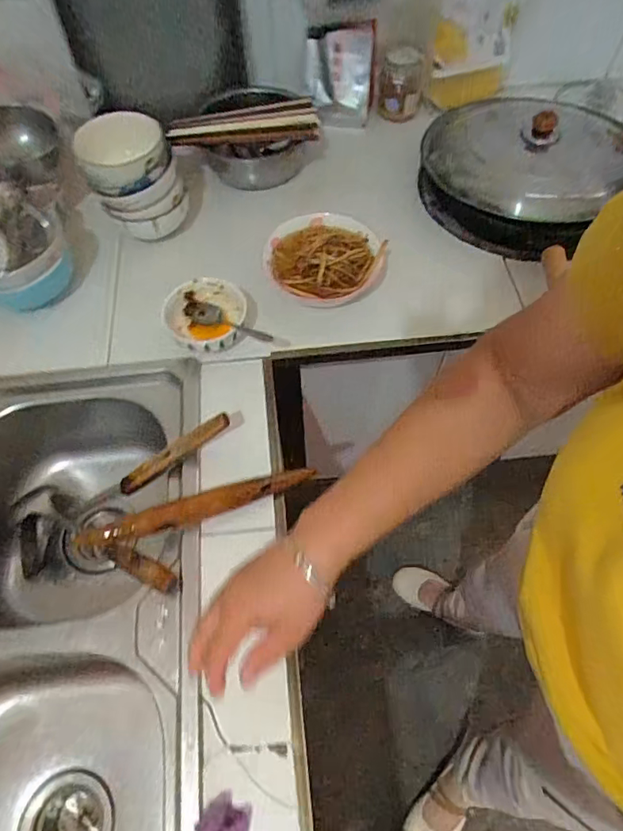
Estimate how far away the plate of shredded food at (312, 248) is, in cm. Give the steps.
Edge pixels: (265, 261), (386, 261)
Physical size ≈ 17.7 cm
Apparent size = 386 − 265 = 121 px
Focal length ≈ 520 px
Depth = focal length × physical size / apparent size = 520 × 17.7 / 121 = 76.1 cm
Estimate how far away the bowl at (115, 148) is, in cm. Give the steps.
Edge pixels: (73, 152), (170, 153)
Physical size ≈ 13.8 cm
Apparent size = √((170 − 73)² + (153 − 152)²) = 97 px
Depth = focal length × physical size / apparent size = 520 × 13.8 / 97 = 74.0 cm
